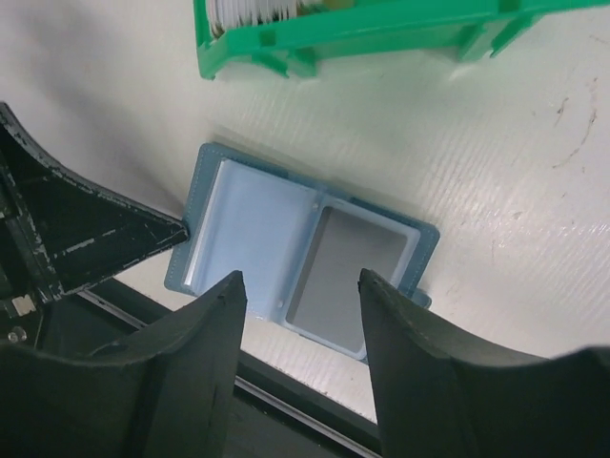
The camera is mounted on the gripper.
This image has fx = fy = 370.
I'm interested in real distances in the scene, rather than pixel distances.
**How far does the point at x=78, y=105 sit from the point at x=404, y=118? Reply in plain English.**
The actual distance between the point at x=404, y=118 and the point at x=78, y=105 is close to 8.8in.

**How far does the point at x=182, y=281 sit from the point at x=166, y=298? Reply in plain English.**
The actual distance between the point at x=166, y=298 and the point at x=182, y=281 is close to 1.4in.

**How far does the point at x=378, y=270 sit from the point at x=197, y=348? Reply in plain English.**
The actual distance between the point at x=197, y=348 and the point at x=378, y=270 is close to 6.5in.

